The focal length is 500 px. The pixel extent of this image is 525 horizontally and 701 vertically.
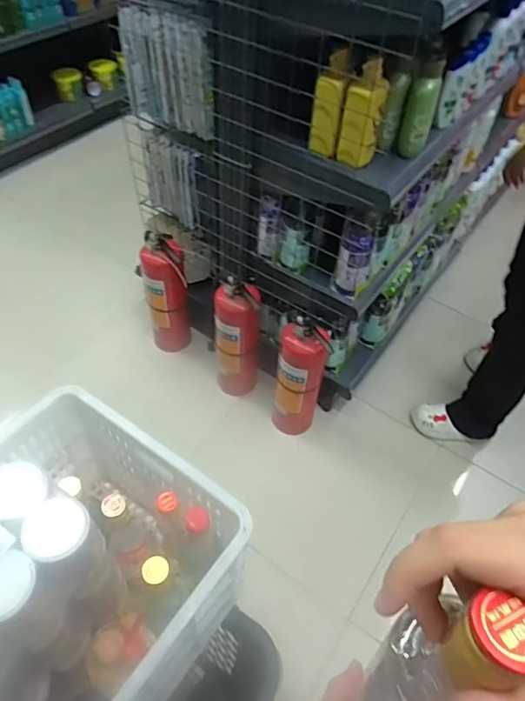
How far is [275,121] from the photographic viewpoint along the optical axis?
108.2cm

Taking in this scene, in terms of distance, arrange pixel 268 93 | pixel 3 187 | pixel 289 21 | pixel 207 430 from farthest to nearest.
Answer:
1. pixel 3 187
2. pixel 207 430
3. pixel 268 93
4. pixel 289 21

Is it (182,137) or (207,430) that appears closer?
(182,137)

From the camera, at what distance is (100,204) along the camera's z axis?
2580 mm

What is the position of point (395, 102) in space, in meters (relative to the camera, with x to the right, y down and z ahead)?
(0.283, -0.527, 1.071)

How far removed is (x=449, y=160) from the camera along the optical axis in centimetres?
147.4

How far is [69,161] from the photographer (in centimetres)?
246.4

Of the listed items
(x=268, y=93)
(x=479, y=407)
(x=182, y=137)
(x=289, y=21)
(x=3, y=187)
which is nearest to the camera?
(x=289, y=21)

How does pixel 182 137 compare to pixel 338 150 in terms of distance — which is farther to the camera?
pixel 182 137

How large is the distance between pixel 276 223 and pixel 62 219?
1714 millimetres

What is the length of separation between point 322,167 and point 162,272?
63.4 centimetres

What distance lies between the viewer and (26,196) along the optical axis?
2479 mm

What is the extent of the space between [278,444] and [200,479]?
102.2 cm

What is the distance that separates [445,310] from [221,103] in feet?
3.59

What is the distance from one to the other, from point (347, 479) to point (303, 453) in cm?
16.0

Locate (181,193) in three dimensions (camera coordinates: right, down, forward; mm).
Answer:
(-231, -447, 1436)

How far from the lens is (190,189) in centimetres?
139.7

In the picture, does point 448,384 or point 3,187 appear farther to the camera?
point 3,187

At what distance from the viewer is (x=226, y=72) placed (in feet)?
3.54

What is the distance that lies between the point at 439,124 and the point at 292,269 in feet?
1.61

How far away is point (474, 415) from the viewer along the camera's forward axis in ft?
4.97

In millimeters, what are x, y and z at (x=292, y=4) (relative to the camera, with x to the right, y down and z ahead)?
(54, -628, 916)

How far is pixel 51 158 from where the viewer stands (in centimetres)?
244.6
